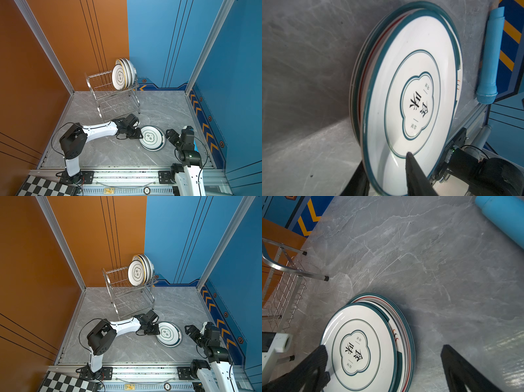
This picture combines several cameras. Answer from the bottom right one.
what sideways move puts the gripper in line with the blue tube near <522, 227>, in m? right: 0.16
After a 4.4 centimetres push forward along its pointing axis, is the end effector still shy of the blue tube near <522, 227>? yes
